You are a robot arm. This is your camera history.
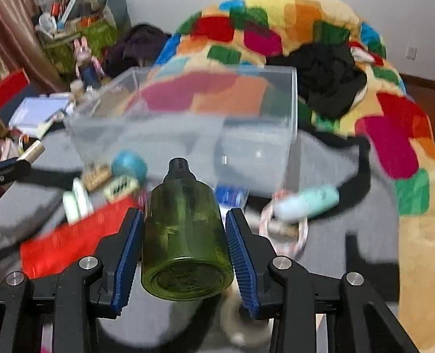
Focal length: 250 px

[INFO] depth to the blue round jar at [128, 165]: 0.25 meters.
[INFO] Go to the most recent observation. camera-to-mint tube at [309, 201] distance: 0.22 meters.
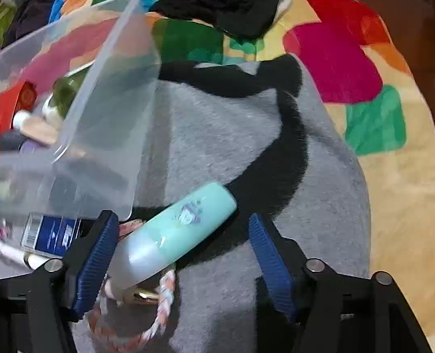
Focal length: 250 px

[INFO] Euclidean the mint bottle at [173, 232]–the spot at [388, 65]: 0.40 meters.
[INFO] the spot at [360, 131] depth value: 0.30 meters.
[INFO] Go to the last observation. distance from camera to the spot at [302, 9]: 0.37 meters.
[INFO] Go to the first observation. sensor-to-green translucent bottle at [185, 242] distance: 0.10 meters.
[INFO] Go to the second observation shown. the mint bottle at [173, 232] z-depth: 0.11 meters.
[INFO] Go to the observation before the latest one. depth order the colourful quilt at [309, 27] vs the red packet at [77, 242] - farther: The colourful quilt.
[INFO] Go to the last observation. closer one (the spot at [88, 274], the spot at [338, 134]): The spot at [88, 274].
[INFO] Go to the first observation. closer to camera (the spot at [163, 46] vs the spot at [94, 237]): The spot at [94, 237].
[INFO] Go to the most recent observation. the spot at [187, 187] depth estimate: 0.14 meters.
